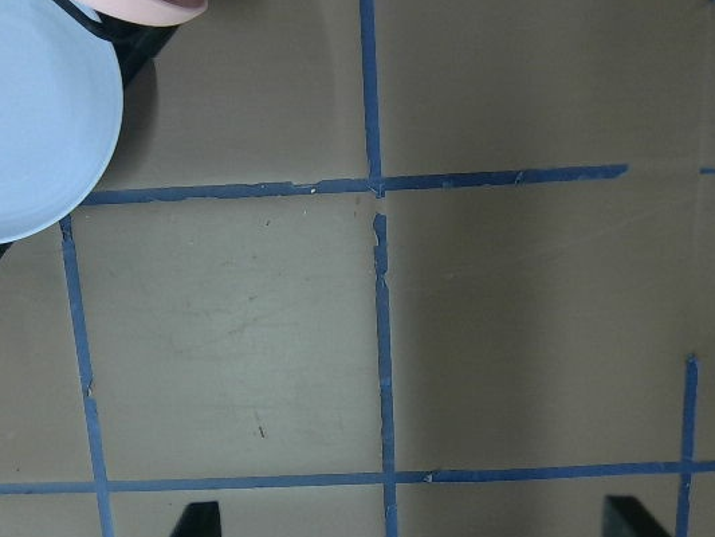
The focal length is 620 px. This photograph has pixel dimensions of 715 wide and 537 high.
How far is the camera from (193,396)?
49.7cm

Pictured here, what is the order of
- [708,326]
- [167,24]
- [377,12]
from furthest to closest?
1. [708,326]
2. [377,12]
3. [167,24]

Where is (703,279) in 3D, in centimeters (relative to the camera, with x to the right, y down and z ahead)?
(26.1, 0.9, 47.0)

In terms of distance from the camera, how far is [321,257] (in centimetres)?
47.5

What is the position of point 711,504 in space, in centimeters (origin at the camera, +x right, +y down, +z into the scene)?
(29.1, 19.3, 50.2)

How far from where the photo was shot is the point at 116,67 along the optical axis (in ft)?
1.37

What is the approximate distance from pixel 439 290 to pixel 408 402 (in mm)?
94

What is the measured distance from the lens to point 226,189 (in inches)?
18.46

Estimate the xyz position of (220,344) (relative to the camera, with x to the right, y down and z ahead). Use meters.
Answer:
(-0.108, 0.060, 0.489)

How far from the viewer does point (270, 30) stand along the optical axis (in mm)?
449

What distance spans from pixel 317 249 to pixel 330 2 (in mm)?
175

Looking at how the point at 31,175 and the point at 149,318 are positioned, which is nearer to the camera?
the point at 31,175

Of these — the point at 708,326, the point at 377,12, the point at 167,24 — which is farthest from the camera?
the point at 708,326

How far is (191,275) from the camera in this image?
481 millimetres

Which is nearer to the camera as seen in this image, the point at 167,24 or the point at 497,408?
the point at 167,24

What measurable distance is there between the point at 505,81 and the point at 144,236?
0.29 metres

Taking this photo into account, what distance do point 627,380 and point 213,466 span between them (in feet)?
1.11

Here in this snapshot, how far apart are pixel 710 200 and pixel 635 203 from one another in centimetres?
5.5

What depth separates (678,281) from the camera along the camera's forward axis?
470 mm

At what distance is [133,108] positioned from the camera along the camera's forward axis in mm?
462

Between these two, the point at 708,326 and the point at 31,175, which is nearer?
the point at 31,175

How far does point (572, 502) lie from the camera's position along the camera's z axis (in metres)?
0.51

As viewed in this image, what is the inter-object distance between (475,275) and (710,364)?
0.20 m
